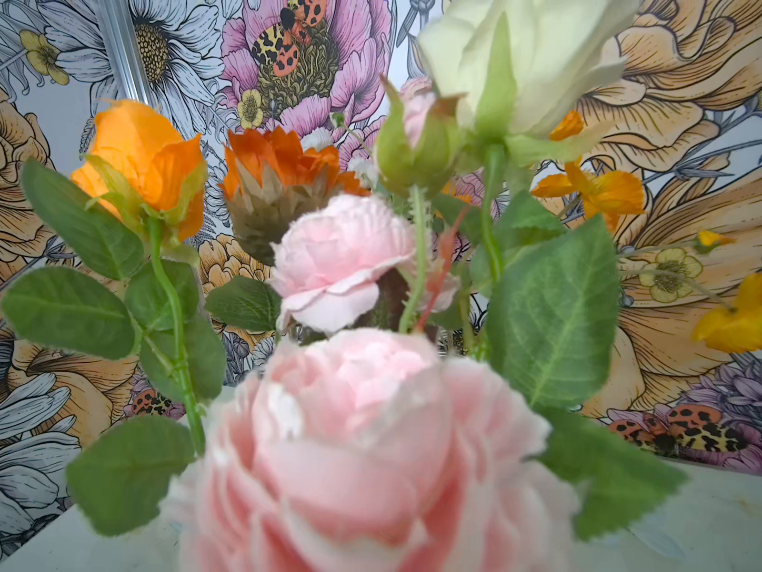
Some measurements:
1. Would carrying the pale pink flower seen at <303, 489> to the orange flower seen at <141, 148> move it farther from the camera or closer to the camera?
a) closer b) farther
b)
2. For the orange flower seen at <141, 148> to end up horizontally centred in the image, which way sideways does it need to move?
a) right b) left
a)
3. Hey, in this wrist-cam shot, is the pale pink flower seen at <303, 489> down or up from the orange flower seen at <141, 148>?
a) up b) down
b)
